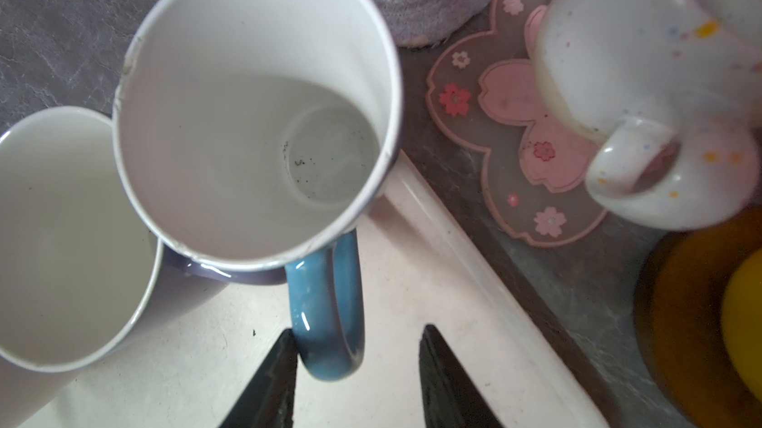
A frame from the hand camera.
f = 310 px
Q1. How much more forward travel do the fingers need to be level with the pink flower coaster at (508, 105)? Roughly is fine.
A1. 11 centimetres

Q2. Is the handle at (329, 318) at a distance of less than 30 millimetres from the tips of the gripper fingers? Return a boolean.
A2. true

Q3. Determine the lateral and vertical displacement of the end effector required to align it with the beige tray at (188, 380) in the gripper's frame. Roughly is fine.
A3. left 10 centimetres, down 10 centimetres

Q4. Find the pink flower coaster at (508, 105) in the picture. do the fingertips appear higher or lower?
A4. lower

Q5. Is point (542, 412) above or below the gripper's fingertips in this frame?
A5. below

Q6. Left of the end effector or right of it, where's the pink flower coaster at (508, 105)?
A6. right

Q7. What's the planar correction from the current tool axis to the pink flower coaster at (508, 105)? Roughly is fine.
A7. right 9 centimetres, up 4 centimetres

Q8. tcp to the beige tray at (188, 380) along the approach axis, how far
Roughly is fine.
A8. 5 centimetres

